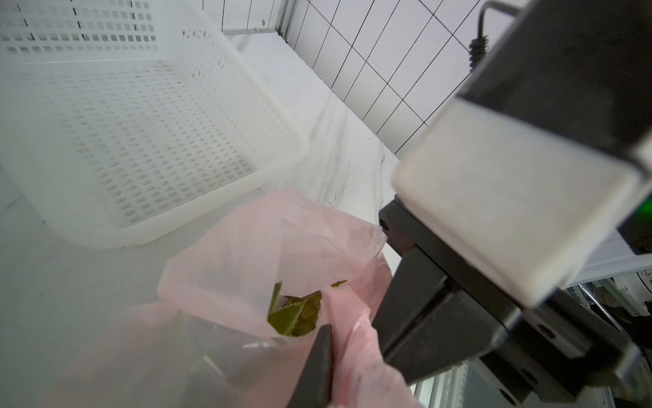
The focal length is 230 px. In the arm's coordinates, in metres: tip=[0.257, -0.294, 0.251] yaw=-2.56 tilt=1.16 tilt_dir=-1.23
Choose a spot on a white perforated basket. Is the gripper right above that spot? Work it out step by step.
White perforated basket: at (146, 128)
Going straight down, the gripper lands at: (337, 334)
Error right in the image ~ -0.190 m
Error up in the image ~ 0.257 m
Image right, in the arm's axes = (cos(yaw), sin(yaw)) = (cos(-2.56), sin(-2.56)) = (-0.836, -0.549)
Image up, in the arm's axes = (-sin(yaw), cos(yaw)) = (0.549, -0.836)
Move = error right * image right + error up * image up = -0.190 * (-0.836, -0.549) + 0.257 * (0.549, -0.836) = (0.300, -0.111) m
Target = tip + move = (0.257, -0.294) + (0.300, -0.111) = (0.557, -0.405) m
Length of the move = sqrt(0.300**2 + (-0.111)**2) = 0.320 m
Lined up (within 0.02 m)? 0.320 >= 0.02, so no
